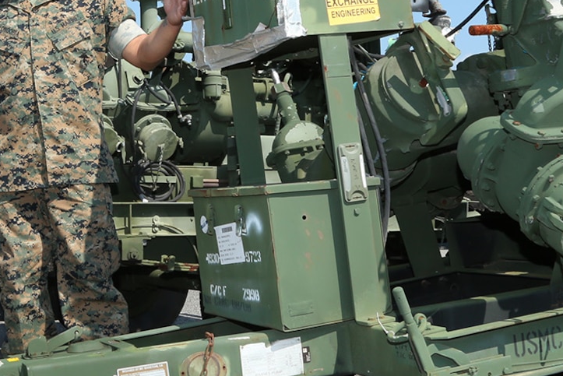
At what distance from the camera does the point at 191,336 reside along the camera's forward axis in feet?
11.7

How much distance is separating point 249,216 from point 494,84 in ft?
3.68

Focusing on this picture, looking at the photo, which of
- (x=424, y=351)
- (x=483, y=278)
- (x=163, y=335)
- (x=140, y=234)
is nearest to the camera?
(x=424, y=351)

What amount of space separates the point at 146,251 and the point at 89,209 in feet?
7.49

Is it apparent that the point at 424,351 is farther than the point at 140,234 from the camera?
No

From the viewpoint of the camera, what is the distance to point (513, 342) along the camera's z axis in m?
3.15

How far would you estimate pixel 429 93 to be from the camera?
3863 millimetres

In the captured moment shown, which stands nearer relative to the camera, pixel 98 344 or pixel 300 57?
pixel 98 344

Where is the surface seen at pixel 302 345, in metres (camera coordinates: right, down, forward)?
(0.07, 0.52, 3.32)

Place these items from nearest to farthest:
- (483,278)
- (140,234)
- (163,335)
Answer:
(163,335) < (483,278) < (140,234)

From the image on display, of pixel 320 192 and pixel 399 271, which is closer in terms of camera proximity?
pixel 320 192

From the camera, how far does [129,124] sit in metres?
7.00

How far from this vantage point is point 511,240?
474 centimetres

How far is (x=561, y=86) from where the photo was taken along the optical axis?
11.2ft

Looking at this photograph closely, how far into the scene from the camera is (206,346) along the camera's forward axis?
318 cm

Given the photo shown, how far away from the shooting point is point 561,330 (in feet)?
10.6

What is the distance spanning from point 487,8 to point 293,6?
1256mm

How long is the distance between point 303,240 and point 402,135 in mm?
837

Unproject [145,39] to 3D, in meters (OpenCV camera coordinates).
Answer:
(-0.52, -0.56, 3.75)

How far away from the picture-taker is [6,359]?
3111mm

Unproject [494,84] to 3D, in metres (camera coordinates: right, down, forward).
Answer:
(0.80, -0.39, 3.82)

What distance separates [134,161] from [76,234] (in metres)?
3.16

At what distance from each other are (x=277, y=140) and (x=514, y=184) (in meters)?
1.29
